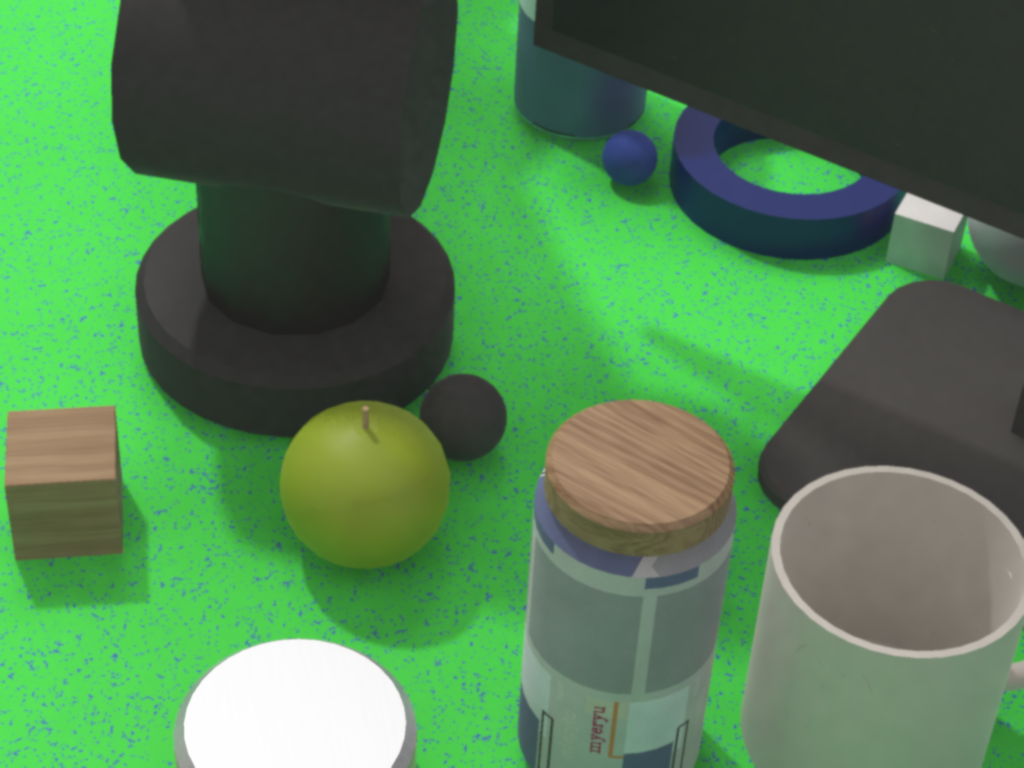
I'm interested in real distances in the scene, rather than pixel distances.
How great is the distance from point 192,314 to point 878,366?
296mm

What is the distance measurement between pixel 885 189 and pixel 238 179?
0.329m

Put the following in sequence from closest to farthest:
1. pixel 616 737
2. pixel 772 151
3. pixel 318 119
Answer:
pixel 616 737 < pixel 318 119 < pixel 772 151

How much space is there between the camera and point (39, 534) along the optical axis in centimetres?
88.2

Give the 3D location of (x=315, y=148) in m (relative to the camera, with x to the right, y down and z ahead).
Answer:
(-0.075, -0.089, 0.859)

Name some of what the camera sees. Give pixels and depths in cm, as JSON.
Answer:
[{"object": "jar", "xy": [625, 588], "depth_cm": 73.1}]

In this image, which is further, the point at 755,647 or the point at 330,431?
the point at 330,431

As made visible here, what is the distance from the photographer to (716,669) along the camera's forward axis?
86.5 centimetres

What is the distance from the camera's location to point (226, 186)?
2.953 feet

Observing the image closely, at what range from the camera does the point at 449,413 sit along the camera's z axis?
918mm

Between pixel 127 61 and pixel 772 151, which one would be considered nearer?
pixel 127 61

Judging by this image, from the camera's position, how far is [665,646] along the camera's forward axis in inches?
29.62

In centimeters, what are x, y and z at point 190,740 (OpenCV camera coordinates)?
(-11.1, 12.3, 78.4)

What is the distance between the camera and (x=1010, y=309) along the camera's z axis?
3.336 feet

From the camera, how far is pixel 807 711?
786 mm

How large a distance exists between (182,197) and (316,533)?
26.0 centimetres

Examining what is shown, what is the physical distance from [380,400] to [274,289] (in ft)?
0.213

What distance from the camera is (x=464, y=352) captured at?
99.3 cm
